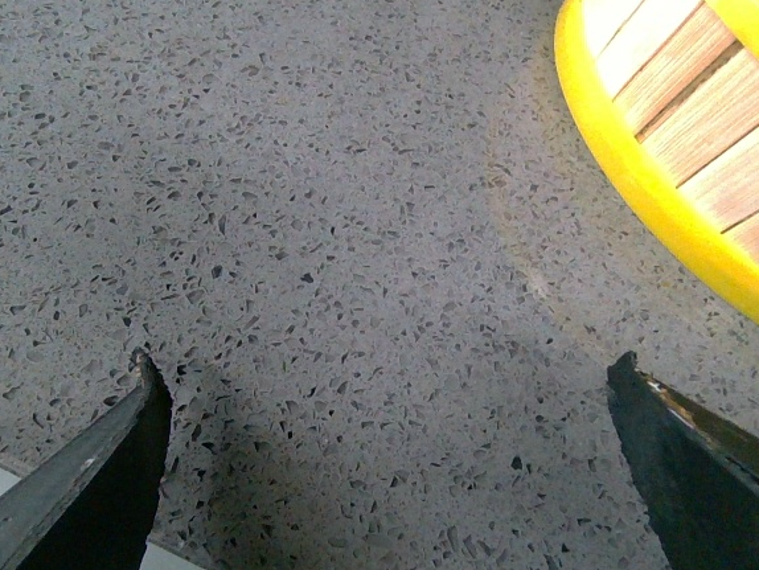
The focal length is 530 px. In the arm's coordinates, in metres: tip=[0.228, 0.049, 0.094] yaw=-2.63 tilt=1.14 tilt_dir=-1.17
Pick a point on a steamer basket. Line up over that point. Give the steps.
Steamer basket: at (657, 28)
Going straight down, the gripper lands at: (351, 422)
Error right in the image: about 0.080 m
Error up in the image: about 0.108 m
Image right, in the arm's axes = (cos(yaw), sin(yaw)) = (cos(-2.63), sin(-2.63)) = (-0.872, -0.490)
Image up, in the arm's axes = (-sin(yaw), cos(yaw)) = (0.490, -0.872)
Move = error right * image right + error up * image up = 0.080 * (-0.872, -0.490) + 0.108 * (0.490, -0.872) = (-0.017, -0.133) m
Target = tip + move = (0.228, 0.049) + (-0.017, -0.133) = (0.211, -0.084) m
Distance to move = sqrt((-0.017)^2 + (-0.133)^2) = 0.134 m
Lined up before the move (within 0.02 m)? 0.134 >= 0.02, so no
